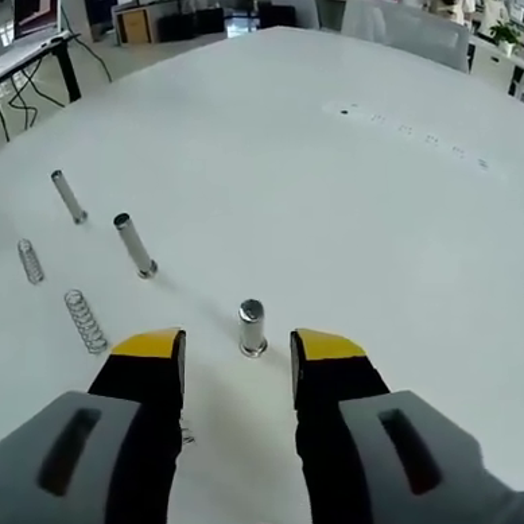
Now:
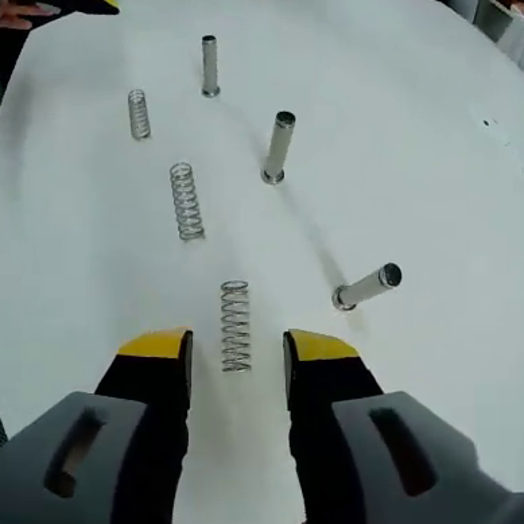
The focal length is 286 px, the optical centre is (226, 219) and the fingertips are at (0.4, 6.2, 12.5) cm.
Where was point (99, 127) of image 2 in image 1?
[5, 283]
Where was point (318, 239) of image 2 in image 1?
[211, 308]
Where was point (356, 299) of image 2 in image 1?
[259, 341]
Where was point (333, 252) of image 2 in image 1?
[227, 313]
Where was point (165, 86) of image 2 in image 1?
[44, 228]
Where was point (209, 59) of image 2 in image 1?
[65, 192]
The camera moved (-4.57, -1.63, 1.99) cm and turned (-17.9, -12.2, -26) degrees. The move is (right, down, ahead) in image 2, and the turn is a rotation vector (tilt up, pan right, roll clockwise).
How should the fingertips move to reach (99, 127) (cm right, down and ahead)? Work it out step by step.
Match in image 1: (5, 283)
Lens distortion: too large to triangulate
Estimated depth ≈ 23.5 cm
Right of the camera ≈ -11.8 cm
Down from the camera ≈ -8.5 cm
From the fingertips = (right, down, depth) − fingertips = (-11.8, -8.5, 23.5) − (0.4, 6.2, 12.5) = (-12.2, -14.7, 11.0) cm
Between the fingers? no
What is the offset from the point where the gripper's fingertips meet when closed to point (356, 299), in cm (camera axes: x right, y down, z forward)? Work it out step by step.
Match in image 1: (259, 341)
Lens distortion: too large to triangulate
Estimated depth ≈ 14.6 cm
Right of the camera ≈ 7.4 cm
Down from the camera ≈ 4.5 cm
From the fingertips = (right, down, depth) − fingertips = (7.4, 4.5, 14.6) − (0.4, 6.2, 12.5) = (7.0, -1.7, 2.1) cm
Between the fingers? no
